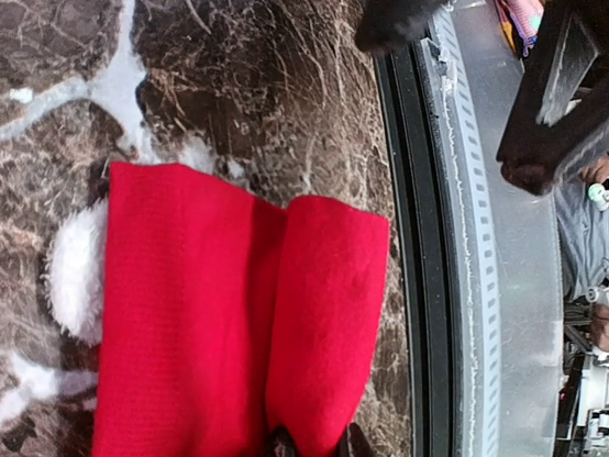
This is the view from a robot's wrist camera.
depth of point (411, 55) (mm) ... 195
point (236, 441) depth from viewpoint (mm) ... 78
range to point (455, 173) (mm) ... 200
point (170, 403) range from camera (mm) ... 68
